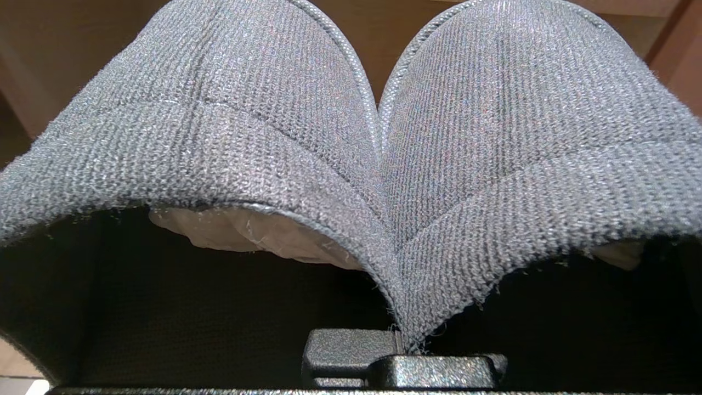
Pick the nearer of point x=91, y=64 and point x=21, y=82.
Point x=21, y=82 is closer to the camera.
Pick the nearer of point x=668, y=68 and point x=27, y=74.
Point x=668, y=68 is closer to the camera.
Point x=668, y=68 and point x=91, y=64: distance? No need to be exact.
It comes to 121 centimetres.
